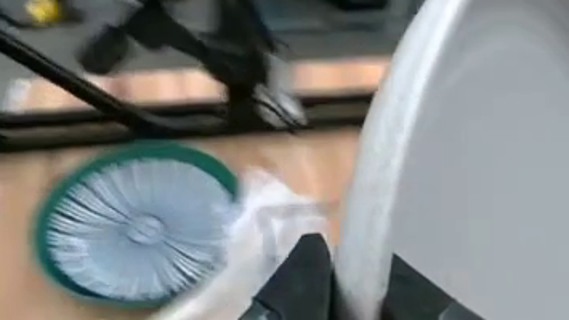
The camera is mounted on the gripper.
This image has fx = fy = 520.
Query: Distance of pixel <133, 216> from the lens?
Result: ~61.7cm
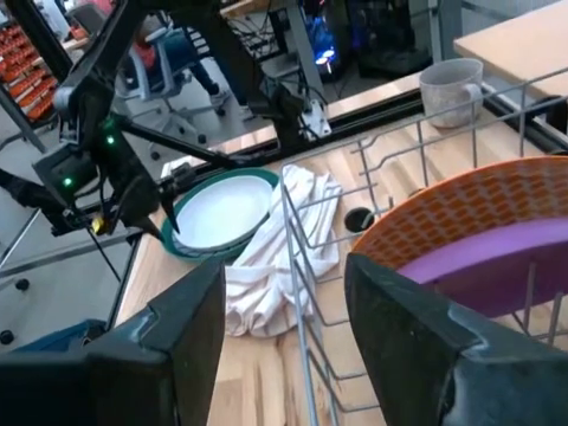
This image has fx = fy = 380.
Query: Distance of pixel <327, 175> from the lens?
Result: ~71.6cm
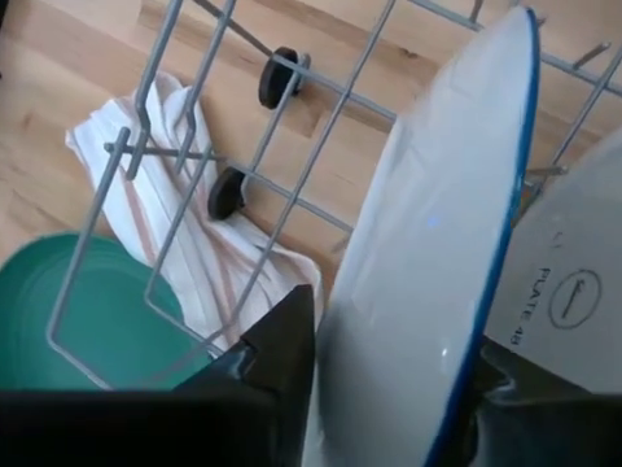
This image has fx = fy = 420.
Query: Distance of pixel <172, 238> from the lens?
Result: ~30.1cm
